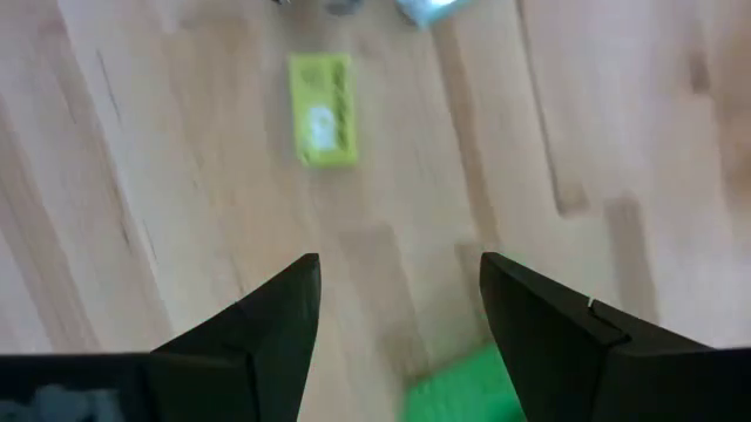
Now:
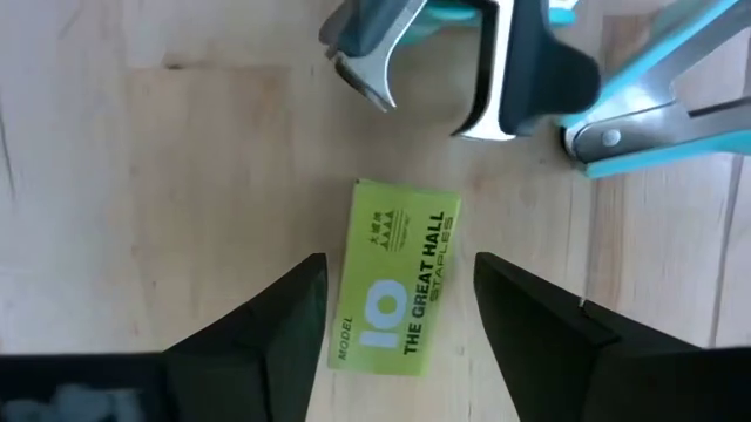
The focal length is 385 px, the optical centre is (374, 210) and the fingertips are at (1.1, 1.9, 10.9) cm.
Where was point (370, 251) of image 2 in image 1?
[305, 91]
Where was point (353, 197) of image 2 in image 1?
[290, 67]
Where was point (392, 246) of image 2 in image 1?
[317, 87]
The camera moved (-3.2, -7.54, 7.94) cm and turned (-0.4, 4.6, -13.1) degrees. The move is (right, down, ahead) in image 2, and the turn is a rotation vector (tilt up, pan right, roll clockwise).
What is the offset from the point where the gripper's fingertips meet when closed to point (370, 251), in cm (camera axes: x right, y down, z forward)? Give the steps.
Match in image 1: (305, 91)
Lens distortion: small
Corrected for the turn = (305, 91) rotated by (0.4, -4.6, 13.1) degrees = (302, 70)
Parallax in y = 70 − 251 = -181 px
Pixels from centre = 70 − 210 = -140 px
Depth = (focal length × move down − pixels from centre × move ahead) ÷ parallax = (385 × (-7.54) − (-140) × 7.94) ÷ (-181) = (-2902.9 − (-1111.6)) ÷ (-181) = -1791.3 ÷ (-181) = 9.9 cm
Right of the camera = (x − centre x) × depth ÷ focal length = (370 − 374) × 9.9 ÷ 385 = -0.1 cm
Down from the camera = (y − centre y) × depth ÷ focal length = (251 − 210) × 9.9 ÷ 385 = 1.1 cm
Offset = (right, down, depth) − fingertips = (-0.1, 1.1, 9.9) − (1.1, 1.9, 10.9) = (-1.2, -0.8, -1.0) cm
Would the fingertips close on that exact spot? maybe
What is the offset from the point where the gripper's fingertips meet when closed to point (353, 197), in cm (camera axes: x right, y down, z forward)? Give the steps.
Match in image 1: (290, 67)
Lens distortion: small
Corrected for the turn = (290, 67) rotated by (0.4, -4.6, 13.1) degrees = (293, 42)
Parallax in y = 42 − 197 = -155 px
Pixels from centre = 42 − 210 = -168 px
Depth = (focal length × move down − pixels from centre × move ahead) ÷ parallax = (385 × (-7.54) − (-168) × 7.94) ÷ (-155) = (-2902.9 − (-1333.92)) ÷ (-155) = -1568.98 ÷ (-155) = 10.1 cm
Right of the camera = (x − centre x) × depth ÷ focal length = (353 − 374) × 10.1 ÷ 385 = -0.6 cm
Down from the camera = (y − centre y) × depth ÷ focal length = (197 − 210) × 10.1 ÷ 385 = -0.3 cm
Offset = (right, down, depth) − fingertips = (-0.6, -0.3, 10.1) − (1.1, 1.9, 10.9) = (-1.7, -2.2, -0.8) cm
Would the fingertips close on that exact spot? no
